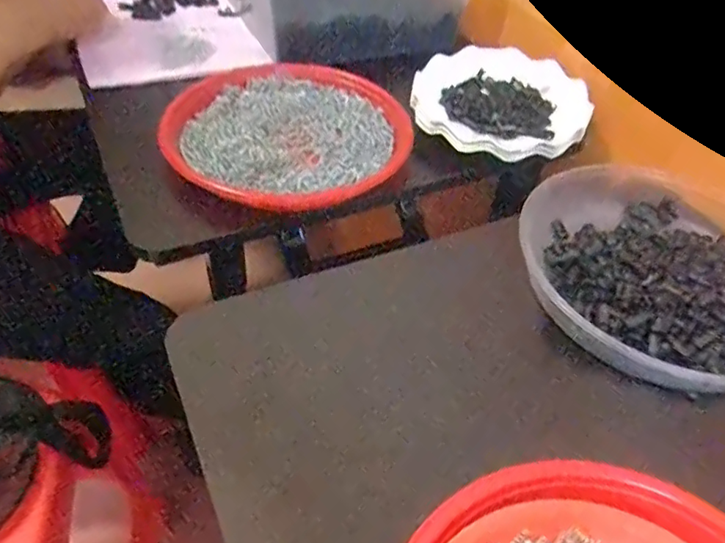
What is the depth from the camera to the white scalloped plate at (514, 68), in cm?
64.1
